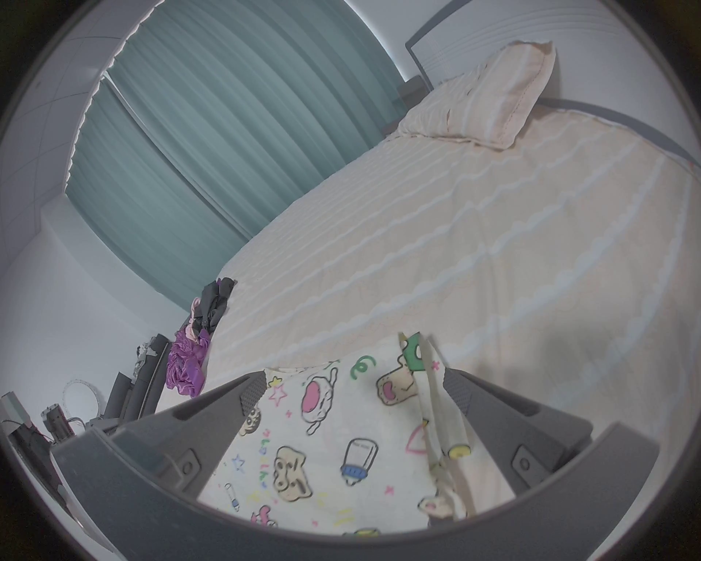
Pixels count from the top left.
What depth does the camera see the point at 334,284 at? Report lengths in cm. 30.3 cm
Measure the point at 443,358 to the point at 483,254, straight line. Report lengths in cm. 12.1 cm
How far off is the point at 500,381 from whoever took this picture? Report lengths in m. 0.106 m
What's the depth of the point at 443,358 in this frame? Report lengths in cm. 14.3 cm
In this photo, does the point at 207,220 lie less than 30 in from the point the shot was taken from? No
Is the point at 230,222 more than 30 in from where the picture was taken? Yes
